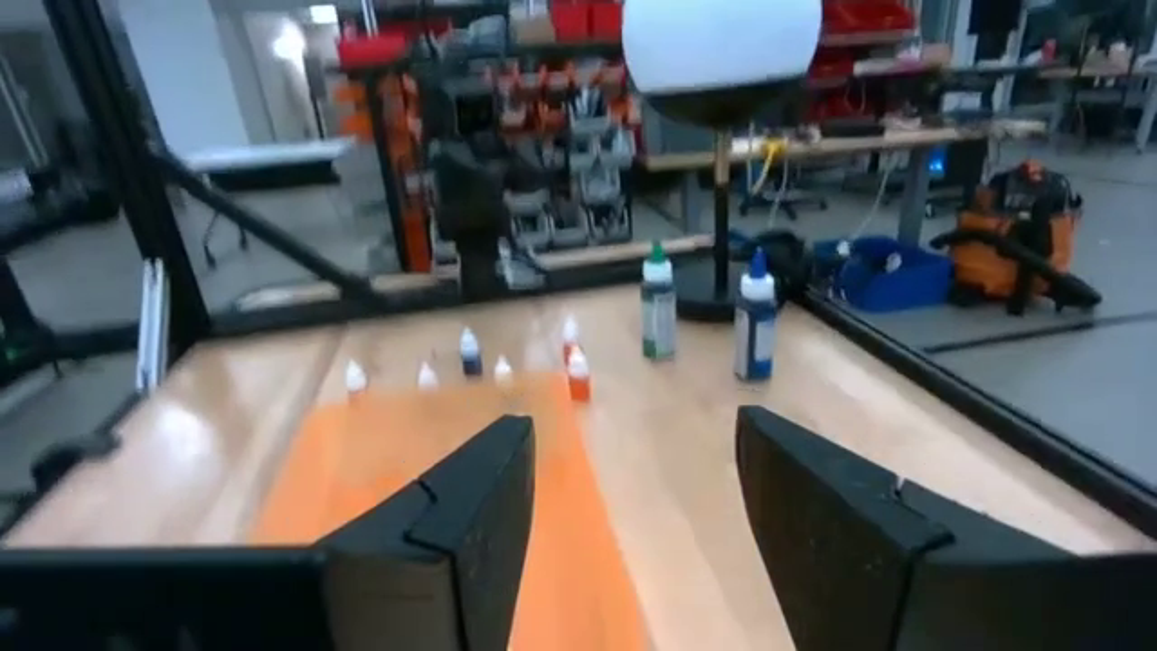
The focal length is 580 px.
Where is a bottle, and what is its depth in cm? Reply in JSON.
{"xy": [756, 286], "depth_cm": 50.8}
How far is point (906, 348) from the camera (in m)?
0.539
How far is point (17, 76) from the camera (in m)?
3.372
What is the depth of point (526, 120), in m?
2.245
